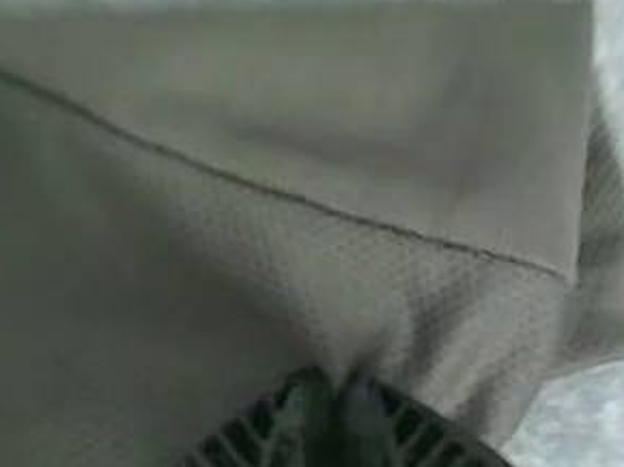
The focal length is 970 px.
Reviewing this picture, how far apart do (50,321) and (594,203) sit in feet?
0.251

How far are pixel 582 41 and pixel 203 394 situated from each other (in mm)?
75

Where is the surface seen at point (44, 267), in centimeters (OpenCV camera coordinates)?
(-3.5, 0.5, 13.6)

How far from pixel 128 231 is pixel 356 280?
0.103ft

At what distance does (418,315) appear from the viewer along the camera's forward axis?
0.129 metres

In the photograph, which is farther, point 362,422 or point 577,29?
point 577,29

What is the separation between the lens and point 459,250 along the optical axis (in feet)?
0.416

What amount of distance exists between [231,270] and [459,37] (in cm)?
4.6

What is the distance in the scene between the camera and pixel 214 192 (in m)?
0.130

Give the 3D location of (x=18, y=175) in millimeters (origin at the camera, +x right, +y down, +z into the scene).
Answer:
(-39, -8, 137)

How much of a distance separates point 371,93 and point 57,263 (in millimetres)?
48

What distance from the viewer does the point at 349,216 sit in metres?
0.128

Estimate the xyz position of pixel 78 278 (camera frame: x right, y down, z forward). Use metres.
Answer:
(-0.031, 0.006, 0.136)

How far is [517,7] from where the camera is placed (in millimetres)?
144

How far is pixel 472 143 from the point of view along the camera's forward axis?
0.131 m

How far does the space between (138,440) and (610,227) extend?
71 millimetres

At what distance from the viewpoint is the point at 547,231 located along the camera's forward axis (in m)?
0.127

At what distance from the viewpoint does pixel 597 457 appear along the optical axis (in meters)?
0.139

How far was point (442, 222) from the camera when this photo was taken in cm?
12.7
